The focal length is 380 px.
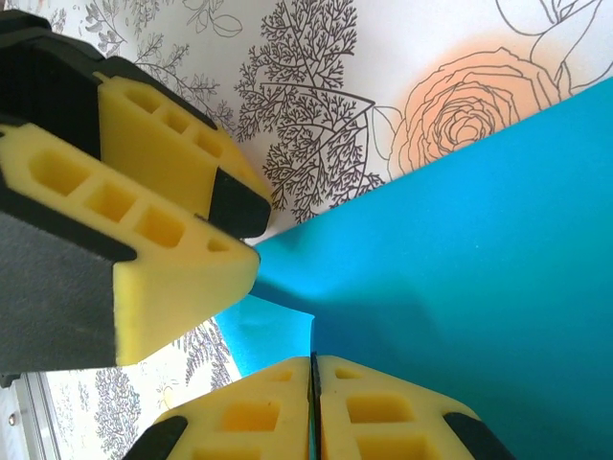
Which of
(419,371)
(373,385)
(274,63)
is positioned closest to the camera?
(373,385)

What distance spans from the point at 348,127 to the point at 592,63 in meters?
0.058

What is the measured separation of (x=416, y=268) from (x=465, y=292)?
0.52 inches

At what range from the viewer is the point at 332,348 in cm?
11.1

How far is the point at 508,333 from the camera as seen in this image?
3.20 inches

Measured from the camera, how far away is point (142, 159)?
0.115 m

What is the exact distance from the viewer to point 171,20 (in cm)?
17.7

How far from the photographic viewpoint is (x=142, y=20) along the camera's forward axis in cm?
19.6

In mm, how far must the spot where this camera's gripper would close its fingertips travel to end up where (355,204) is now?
47

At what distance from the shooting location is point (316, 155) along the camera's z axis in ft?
0.389

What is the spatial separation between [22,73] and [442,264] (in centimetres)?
12.2

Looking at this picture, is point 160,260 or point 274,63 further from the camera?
point 274,63

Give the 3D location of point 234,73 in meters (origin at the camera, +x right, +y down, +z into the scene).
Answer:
(-0.029, -0.061, 0.146)

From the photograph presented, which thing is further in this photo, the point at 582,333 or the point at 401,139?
the point at 401,139

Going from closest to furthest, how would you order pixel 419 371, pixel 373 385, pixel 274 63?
pixel 373 385, pixel 419 371, pixel 274 63

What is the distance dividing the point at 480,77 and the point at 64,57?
10.9 centimetres

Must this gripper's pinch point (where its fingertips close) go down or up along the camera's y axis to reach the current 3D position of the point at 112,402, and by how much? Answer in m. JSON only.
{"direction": "down", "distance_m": 0.063}

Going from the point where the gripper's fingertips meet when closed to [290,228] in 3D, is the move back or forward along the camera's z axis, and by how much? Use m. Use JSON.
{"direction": "forward", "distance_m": 0.032}

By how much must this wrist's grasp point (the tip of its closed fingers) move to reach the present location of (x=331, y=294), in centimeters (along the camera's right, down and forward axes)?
(0.6, -1.6, 1.9)

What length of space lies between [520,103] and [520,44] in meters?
0.013

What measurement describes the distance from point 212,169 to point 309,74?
4.4 cm

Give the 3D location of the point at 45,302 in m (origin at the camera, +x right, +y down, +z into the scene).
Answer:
(-0.054, 0.015, 0.076)

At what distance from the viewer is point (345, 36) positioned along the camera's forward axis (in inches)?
4.42

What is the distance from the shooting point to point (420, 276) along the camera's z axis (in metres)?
0.095

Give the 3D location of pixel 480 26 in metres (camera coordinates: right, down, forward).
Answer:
(0.040, -0.048, 0.088)

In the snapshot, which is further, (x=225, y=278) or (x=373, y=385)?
(x=225, y=278)

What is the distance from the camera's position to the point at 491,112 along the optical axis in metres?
0.086
